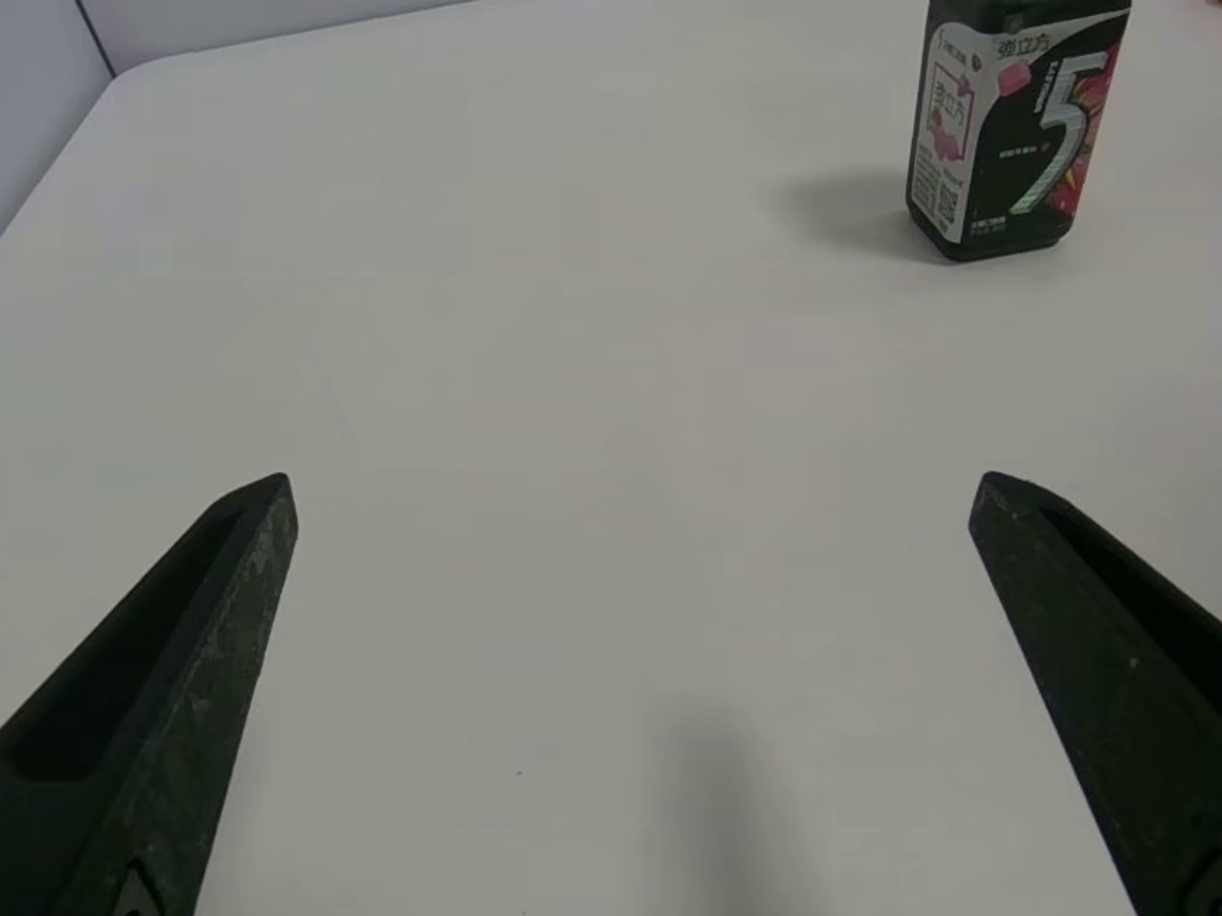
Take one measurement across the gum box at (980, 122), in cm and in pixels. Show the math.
Real span ≈ 5.1 cm
Opposite edges: (915, 115), (1095, 137)
Span in the image = √((1095 − 915)² + (137 − 115)²) = 181 px
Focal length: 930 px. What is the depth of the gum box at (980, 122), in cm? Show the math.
Distance from the camera = focal length × real span / span in the image = 930 × 5.1 / 181 = 26.2 cm
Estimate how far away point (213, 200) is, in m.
0.412
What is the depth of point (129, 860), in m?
0.073
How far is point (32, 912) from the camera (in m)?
0.062
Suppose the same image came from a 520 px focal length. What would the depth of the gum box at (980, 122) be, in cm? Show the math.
Distance from the camera = focal length × real span / span in the image = 520 × 5.1 / 181 = 14.7 cm
